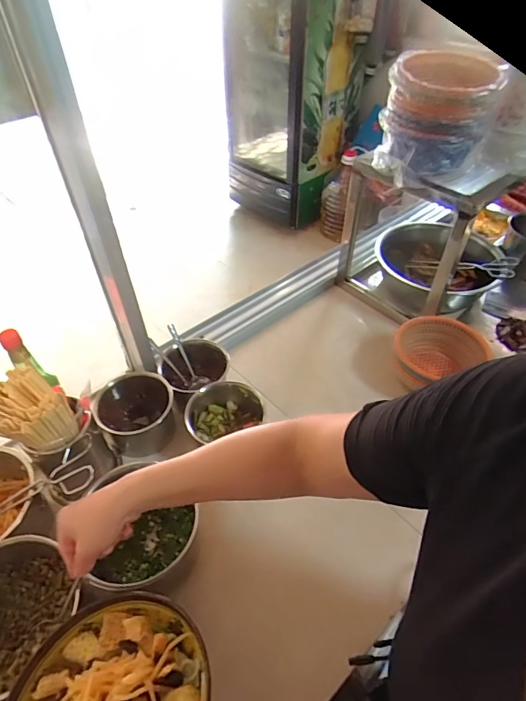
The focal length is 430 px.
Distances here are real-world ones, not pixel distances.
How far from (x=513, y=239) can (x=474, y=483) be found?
1.163 metres

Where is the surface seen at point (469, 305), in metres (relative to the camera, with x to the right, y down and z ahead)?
(0.529, -0.115, 1.094)

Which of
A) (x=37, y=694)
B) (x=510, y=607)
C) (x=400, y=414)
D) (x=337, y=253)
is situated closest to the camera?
(x=510, y=607)

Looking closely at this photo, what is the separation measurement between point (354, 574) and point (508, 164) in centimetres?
85.1

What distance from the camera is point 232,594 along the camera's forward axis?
2.063 ft

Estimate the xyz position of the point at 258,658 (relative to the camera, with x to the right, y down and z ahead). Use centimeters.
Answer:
(-0.6, 41.6, 57.6)

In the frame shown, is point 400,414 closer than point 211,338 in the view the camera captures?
Yes

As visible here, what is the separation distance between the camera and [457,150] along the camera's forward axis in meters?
0.828

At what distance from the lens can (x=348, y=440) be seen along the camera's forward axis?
1.310 ft

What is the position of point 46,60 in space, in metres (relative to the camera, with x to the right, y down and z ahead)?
(-0.231, -0.310, 0.456)

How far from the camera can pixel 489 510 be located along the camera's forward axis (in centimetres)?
26.6

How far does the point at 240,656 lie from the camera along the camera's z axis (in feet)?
1.881

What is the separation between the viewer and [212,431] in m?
0.775

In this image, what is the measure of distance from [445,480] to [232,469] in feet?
0.855

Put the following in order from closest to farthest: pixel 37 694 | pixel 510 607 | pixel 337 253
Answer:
pixel 510 607 < pixel 37 694 < pixel 337 253

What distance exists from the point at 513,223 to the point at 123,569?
1332 millimetres

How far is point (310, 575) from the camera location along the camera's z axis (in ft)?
2.162

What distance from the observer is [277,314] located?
107.8 cm

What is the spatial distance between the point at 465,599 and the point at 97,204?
0.602m

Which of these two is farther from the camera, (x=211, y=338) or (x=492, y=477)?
(x=211, y=338)

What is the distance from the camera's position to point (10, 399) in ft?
1.924

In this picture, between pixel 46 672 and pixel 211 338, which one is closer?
pixel 46 672

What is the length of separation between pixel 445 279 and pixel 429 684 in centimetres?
82.9
